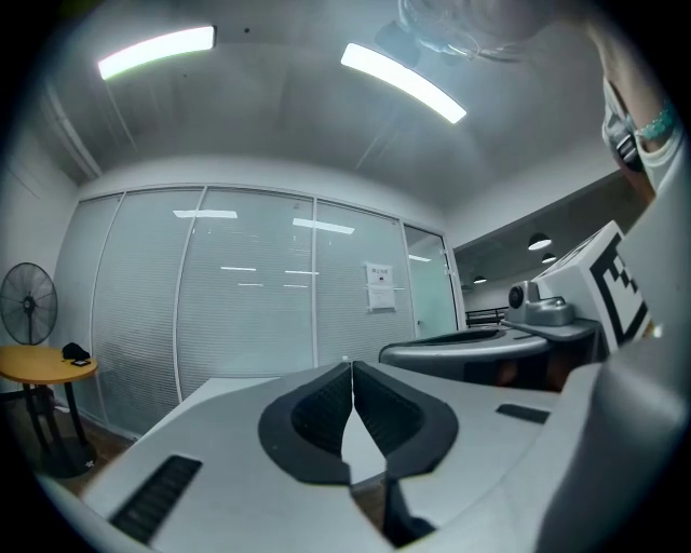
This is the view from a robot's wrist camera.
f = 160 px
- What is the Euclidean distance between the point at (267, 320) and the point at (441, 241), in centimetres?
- Approx. 244.0 cm
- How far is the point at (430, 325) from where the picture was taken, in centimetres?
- Approx. 173.2 cm
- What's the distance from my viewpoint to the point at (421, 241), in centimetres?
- Approx. 201.8 cm
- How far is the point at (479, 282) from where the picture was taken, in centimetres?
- Approx. 540.2 cm
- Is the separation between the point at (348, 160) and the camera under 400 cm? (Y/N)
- Y
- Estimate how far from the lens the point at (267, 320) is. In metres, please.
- Approx. 1.116 m
